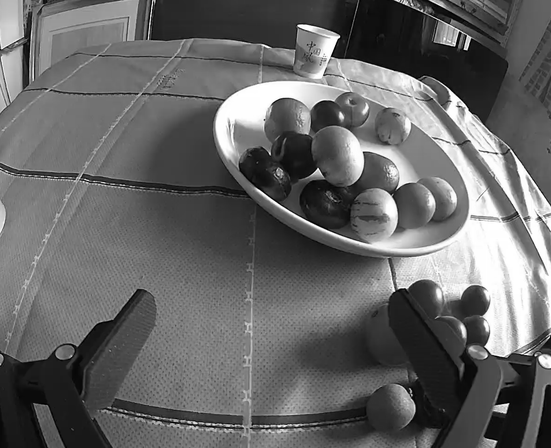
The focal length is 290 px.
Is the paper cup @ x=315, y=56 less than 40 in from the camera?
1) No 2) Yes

2

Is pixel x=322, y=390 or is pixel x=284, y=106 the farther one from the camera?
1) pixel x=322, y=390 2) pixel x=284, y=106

2

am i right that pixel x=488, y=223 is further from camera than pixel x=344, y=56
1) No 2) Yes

1

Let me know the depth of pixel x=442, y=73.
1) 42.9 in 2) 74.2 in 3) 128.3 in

1

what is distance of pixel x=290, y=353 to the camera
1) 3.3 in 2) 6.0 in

2

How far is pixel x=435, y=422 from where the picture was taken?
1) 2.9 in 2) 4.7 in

2

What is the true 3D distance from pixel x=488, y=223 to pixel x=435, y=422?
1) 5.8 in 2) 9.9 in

2

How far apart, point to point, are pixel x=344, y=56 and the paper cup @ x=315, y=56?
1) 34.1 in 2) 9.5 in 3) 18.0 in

1

